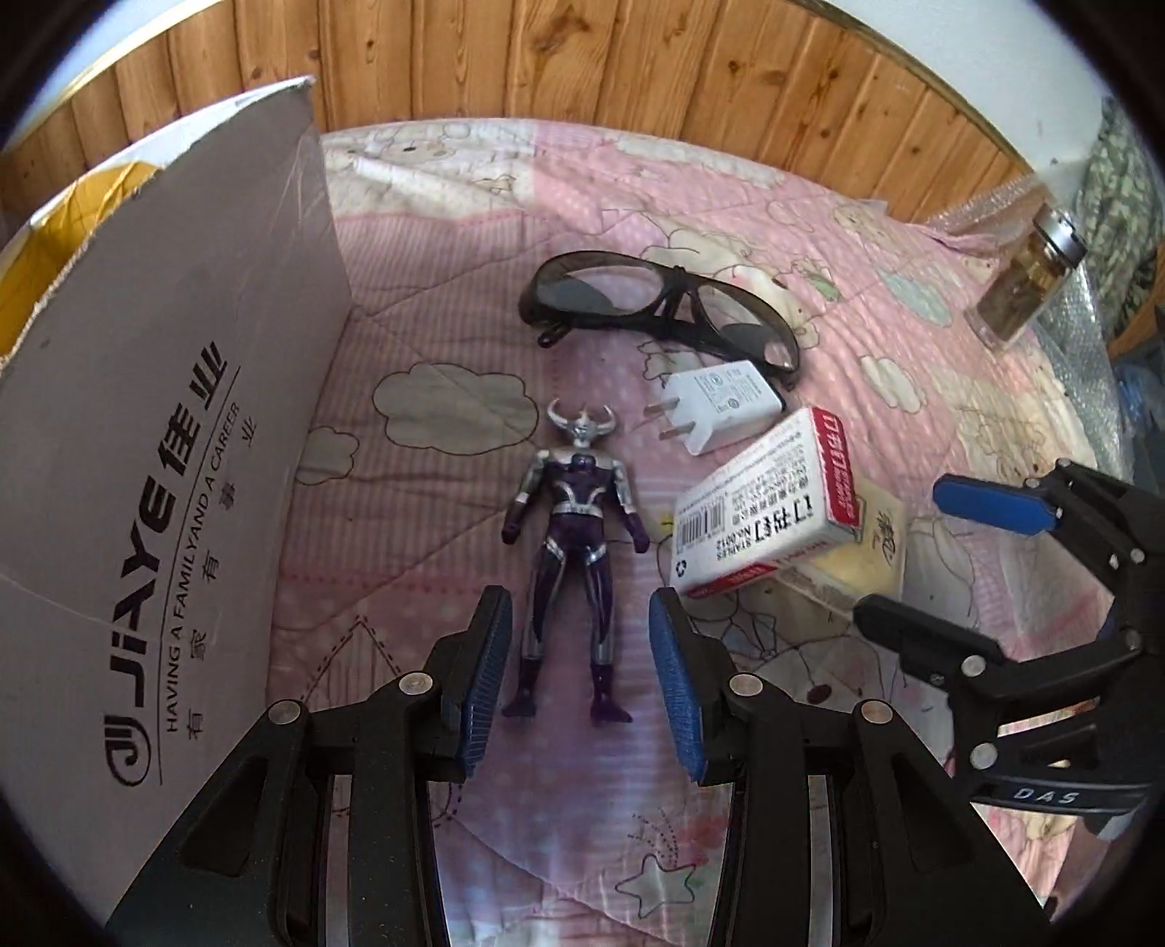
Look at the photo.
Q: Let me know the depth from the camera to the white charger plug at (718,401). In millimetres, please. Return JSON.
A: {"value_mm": 167}
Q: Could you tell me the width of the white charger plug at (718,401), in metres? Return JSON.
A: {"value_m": 0.033}
